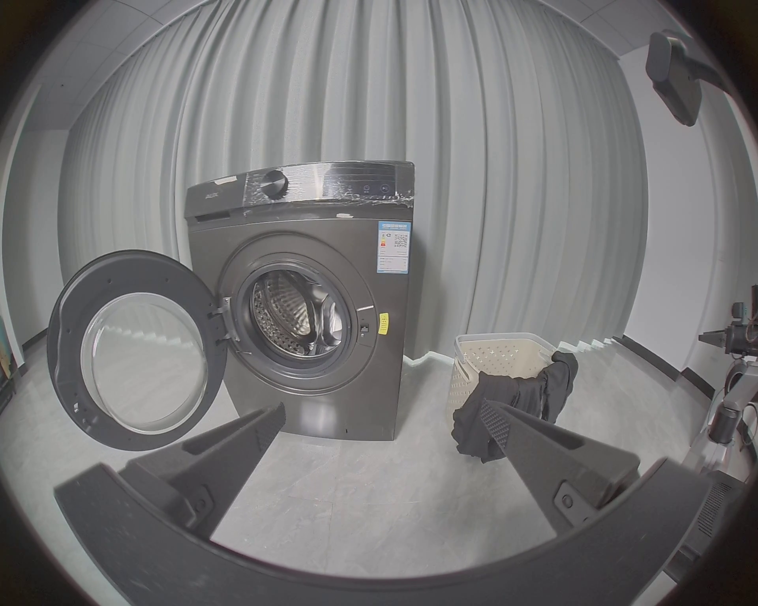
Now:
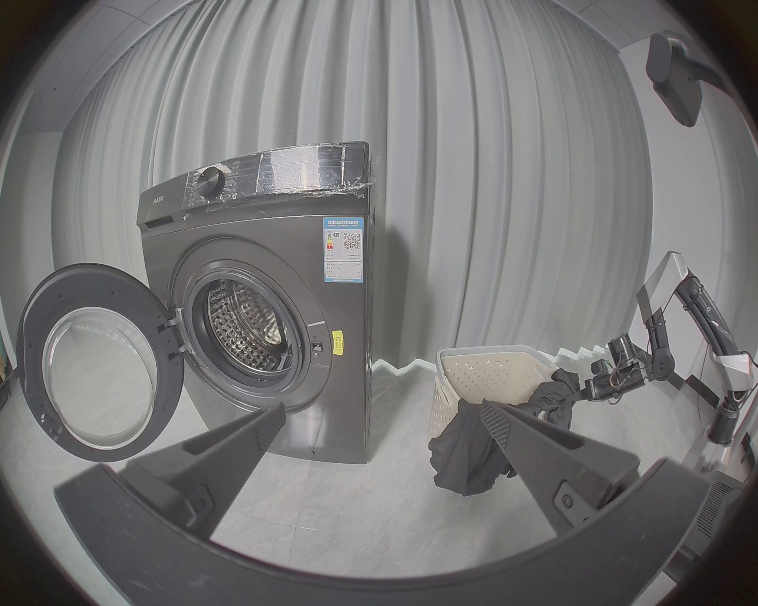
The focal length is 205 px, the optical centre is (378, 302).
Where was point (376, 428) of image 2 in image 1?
[398, 410]
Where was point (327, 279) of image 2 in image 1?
[379, 271]
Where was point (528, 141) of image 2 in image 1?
[531, 151]
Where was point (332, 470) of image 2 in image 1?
[362, 448]
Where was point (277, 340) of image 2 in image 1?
[307, 330]
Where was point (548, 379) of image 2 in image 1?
[550, 362]
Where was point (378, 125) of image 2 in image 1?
[398, 135]
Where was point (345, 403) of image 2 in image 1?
[383, 379]
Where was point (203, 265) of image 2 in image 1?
[259, 257]
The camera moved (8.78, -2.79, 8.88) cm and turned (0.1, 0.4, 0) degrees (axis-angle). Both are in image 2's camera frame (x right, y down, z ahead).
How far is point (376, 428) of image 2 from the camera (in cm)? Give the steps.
Same point in image 1: (398, 410)
Lens distortion: too large to triangulate
Depth ~ 71.4 cm
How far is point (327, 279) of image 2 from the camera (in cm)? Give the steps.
Same point in image 1: (379, 271)
Lens distortion: small
Corrected for the turn = (379, 271) rotated by (-0.1, -0.4, 0) degrees = (378, 271)
Parallax in x = 378 - 327 = 51 px
Pixels from centre = 378 - 378 = 0 px
Depth = (focal length * move right - pixels from centre * move ahead) / parallax = (205 * 8.78 - 0 * 8.88) / 51 = (1799.9 - 0) / 51 = 1799.9 / 51 = 35.3 cm
